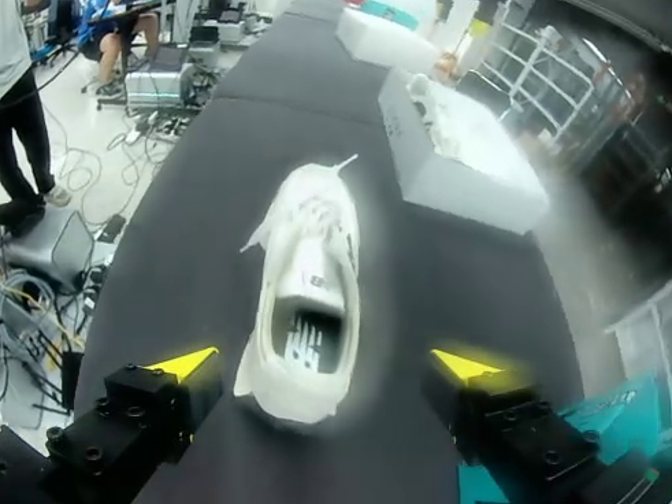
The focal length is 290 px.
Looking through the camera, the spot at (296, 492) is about 185 millimetres away.
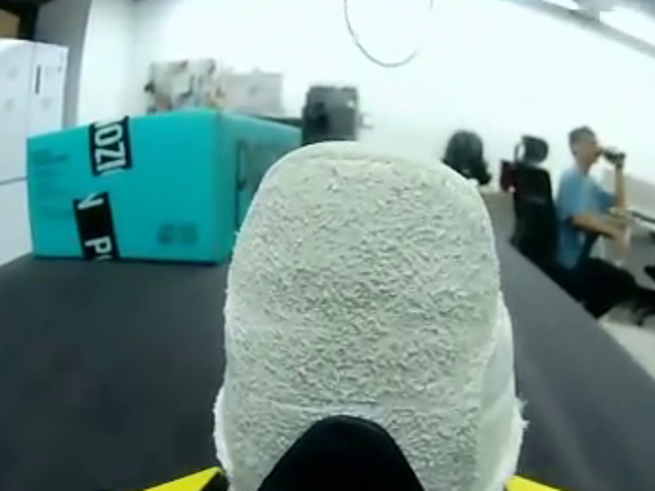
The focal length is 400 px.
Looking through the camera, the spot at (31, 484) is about 109 millimetres away.
